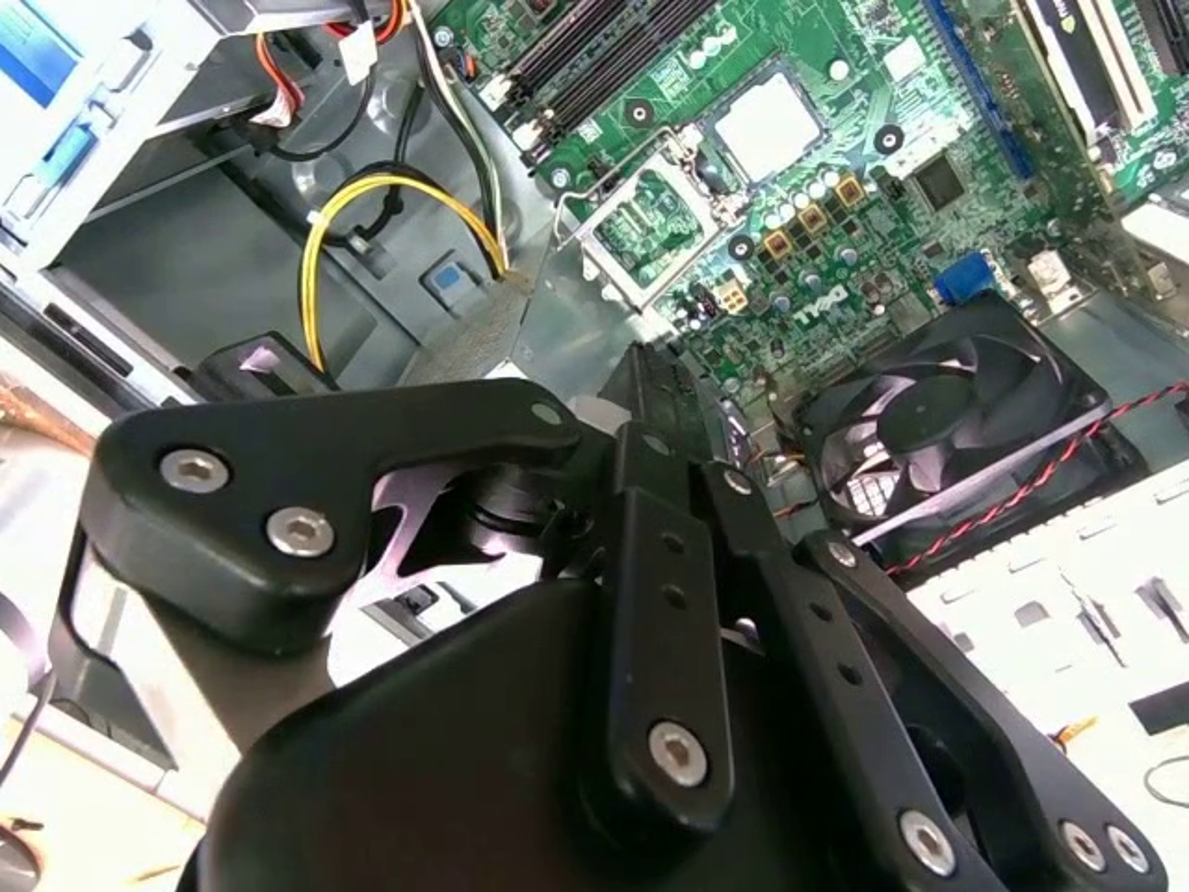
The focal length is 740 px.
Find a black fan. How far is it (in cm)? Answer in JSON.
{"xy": [959, 409], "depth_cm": 25.6}
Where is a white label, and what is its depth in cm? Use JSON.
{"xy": [361, 54], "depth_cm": 23.8}
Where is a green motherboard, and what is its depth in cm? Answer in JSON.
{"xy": [874, 147], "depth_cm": 31.1}
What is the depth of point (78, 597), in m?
0.079
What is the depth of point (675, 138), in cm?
31.0
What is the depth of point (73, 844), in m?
0.943
